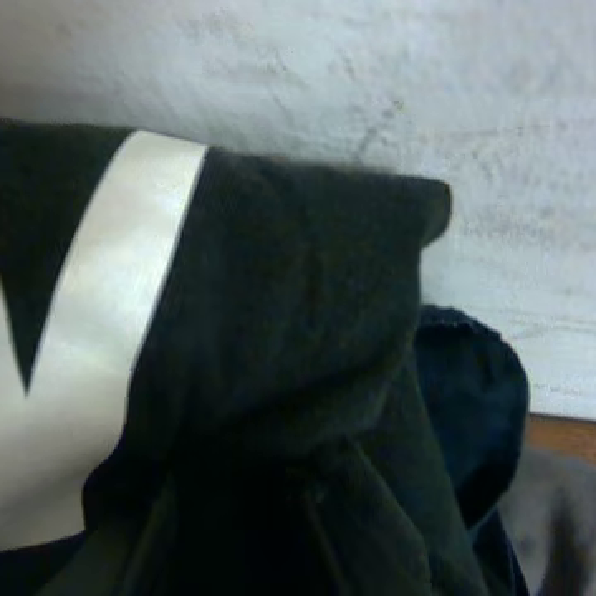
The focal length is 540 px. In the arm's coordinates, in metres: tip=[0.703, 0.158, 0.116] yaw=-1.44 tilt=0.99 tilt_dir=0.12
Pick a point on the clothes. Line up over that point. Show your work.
Clothes: pixel (255, 333)
Spot straight below the gripper: (234, 489)
Error right in the image: about 0.003 m
Error up in the image: about 0.022 m
Image right, in the arm's axes = (cos(yaw), sin(yaw)) = (cos(-1.44), sin(-1.44)) = (0.130, -0.991)
Image up, in the arm's axes = (-sin(yaw), cos(yaw)) = (0.991, 0.130)
Move = error right * image right + error up * image up = 0.003 * (0.130, -0.991) + 0.022 * (0.991, 0.130) = (0.022, 0.000) m
Target = tip + move = (0.703, 0.158) + (0.022, 0.000) = (0.725, 0.158) m
Length of the move = sqrt(0.022^2 + 0.000^2) = 0.022 m
Lined up already (within 0.02 m)? 0.022 >= 0.02, so no
